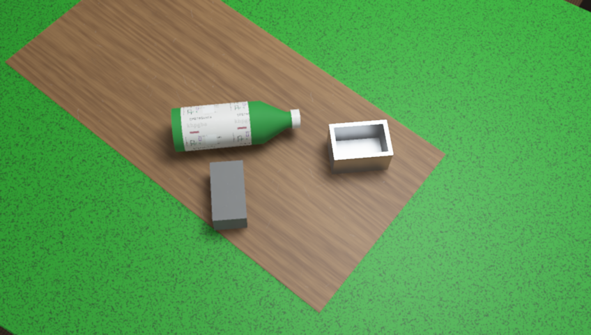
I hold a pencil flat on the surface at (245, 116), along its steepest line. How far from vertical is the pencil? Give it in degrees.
80 degrees

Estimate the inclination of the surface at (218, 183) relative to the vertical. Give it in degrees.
90 degrees

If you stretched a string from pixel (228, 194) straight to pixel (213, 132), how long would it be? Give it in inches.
3.9 inches

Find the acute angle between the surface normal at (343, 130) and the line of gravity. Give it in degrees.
90 degrees

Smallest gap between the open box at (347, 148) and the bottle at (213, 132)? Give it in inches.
1.8 inches

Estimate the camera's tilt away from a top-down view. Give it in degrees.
26 degrees

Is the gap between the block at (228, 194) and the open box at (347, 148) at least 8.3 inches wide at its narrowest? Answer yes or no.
no

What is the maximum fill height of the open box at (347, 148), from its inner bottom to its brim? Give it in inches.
1.8 inches

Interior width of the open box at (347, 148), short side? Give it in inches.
2.0 inches

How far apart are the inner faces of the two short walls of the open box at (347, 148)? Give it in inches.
3.1 inches

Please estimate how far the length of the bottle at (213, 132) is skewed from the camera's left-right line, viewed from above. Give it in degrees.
7 degrees

